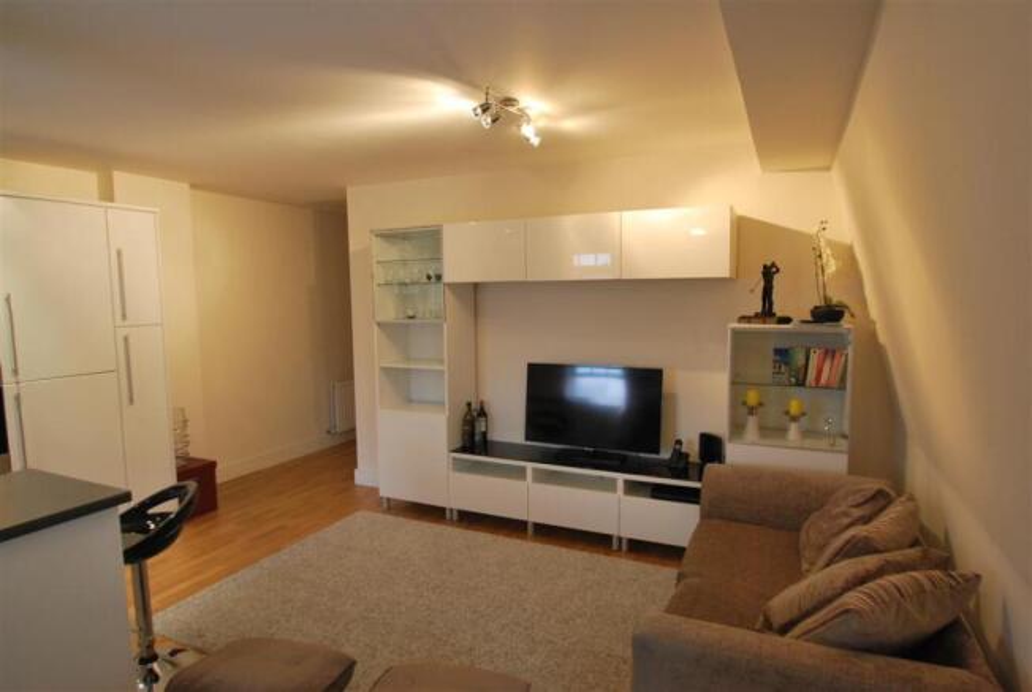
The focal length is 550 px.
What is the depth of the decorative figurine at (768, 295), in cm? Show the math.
Opposite edges: (770, 260), (770, 323)
Real size ≈ 35.3 cm
Size in the image = 323 − 260 = 63 px
Distance = focal length × real size ÷ size in the image = 550 × 35.3 ÷ 63 = 308.2 cm
